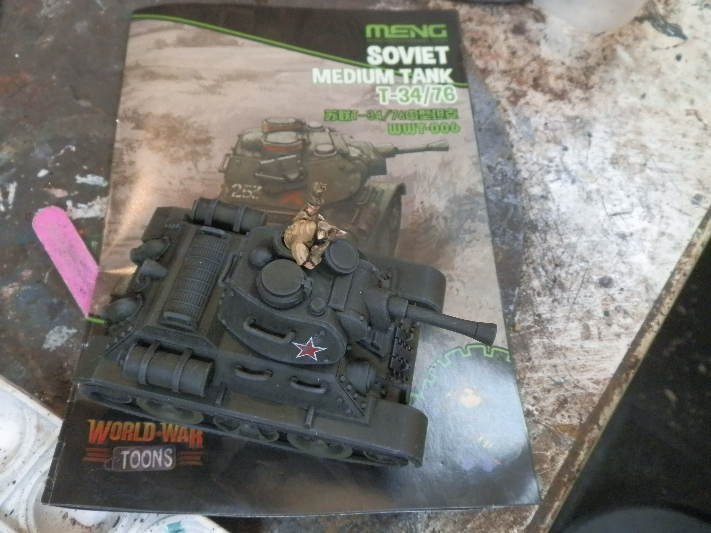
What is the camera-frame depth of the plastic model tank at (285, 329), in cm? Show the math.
Opposite edges: (146, 232), (491, 345)
Real span parallel to the image plane ≈ 10.3 cm
Span in pixels = √((491 − 146)² + (345 − 232)²) = 363 px
Focal length ≈ 580 px
Distance = focal length × real span / span in pixels = 580 × 10.3 / 363 = 16.5 cm
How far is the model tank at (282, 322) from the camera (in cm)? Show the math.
Opposite edges: (145, 232), (492, 344)
Real span parallel to the image plane ≈ 10.3 cm
Span in pixels = √((492 − 145)² + (344 − 232)²) = 365 px
Distance = focal length × real span / span in pixels = 580 × 10.3 / 365 = 16.4 cm
